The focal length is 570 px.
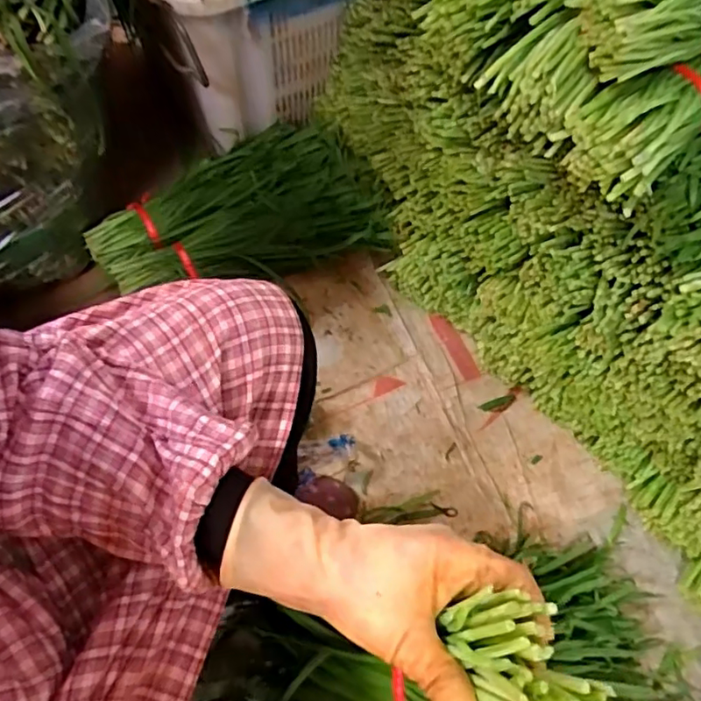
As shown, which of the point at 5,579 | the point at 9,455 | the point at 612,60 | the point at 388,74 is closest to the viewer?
the point at 9,455

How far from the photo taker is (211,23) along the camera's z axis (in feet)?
2.377

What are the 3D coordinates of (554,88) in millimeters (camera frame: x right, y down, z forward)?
(191, -246, 536)

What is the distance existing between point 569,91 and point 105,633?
0.582m

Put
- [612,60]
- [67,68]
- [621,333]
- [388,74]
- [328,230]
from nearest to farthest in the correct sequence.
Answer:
[612,60]
[67,68]
[621,333]
[388,74]
[328,230]

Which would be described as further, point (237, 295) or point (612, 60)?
point (612, 60)

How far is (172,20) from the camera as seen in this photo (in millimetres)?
714

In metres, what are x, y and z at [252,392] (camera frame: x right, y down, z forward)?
(-0.068, 0.029, 0.396)

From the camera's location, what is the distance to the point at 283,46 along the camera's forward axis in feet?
2.738

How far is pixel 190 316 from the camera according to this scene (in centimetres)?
39.4

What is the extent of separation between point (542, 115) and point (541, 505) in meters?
0.515

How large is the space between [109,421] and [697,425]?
0.641m

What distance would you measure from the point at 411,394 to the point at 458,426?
3.32 inches

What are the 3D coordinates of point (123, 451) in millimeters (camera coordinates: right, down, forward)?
(-128, 57, 321)

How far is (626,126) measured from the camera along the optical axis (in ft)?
1.690

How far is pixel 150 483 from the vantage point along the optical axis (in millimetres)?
320

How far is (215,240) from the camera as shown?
87.9cm

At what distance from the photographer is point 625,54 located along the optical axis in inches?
19.40

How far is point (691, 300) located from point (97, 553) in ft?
1.910

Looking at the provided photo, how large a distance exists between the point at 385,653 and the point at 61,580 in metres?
0.228

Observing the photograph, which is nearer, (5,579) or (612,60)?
(5,579)

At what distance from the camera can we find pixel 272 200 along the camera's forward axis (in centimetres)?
91.9
